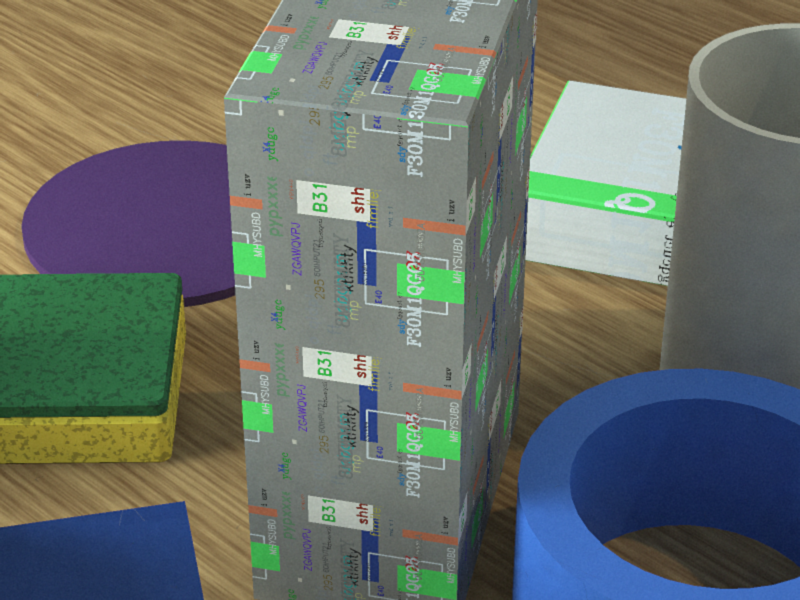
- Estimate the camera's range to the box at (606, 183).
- about 68.0 cm
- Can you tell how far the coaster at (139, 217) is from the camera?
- about 70.8 cm
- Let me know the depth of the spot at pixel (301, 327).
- about 49.6 cm
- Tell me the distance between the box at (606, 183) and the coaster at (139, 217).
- about 16.8 cm
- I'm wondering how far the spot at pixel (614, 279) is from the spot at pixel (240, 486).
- about 16.4 cm
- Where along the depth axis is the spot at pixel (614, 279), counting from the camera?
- about 68.4 cm
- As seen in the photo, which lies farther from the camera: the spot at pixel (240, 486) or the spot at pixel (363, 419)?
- the spot at pixel (240, 486)
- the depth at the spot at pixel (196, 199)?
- about 71.8 cm
